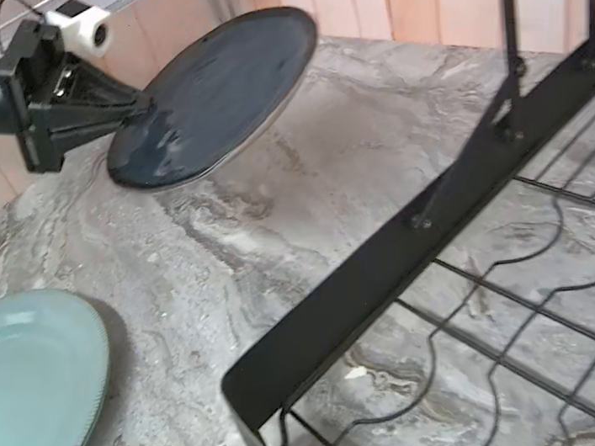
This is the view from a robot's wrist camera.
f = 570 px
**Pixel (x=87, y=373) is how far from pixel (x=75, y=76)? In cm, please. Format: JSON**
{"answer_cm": 20.9}

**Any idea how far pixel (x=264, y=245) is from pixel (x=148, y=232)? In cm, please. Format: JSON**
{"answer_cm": 12.6}

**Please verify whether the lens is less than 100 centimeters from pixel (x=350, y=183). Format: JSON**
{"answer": true}

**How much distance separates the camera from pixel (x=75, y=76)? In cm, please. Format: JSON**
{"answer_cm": 42.2}

